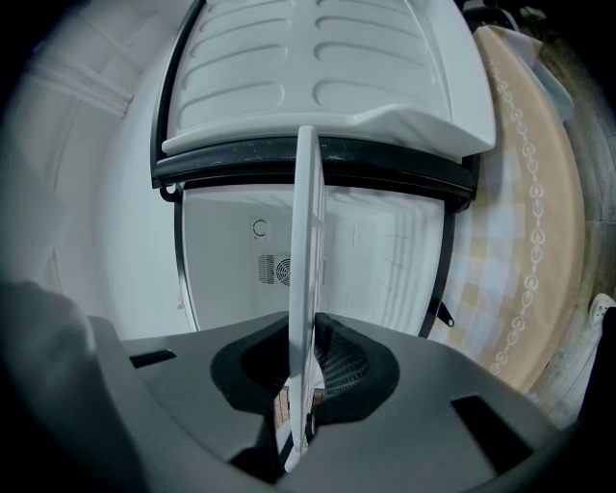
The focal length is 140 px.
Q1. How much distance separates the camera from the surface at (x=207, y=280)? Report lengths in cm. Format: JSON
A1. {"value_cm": 25.3}

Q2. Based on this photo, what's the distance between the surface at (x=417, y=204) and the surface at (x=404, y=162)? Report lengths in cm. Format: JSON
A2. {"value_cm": 9.0}

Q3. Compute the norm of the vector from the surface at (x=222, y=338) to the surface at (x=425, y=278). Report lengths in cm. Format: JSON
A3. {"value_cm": 27.2}

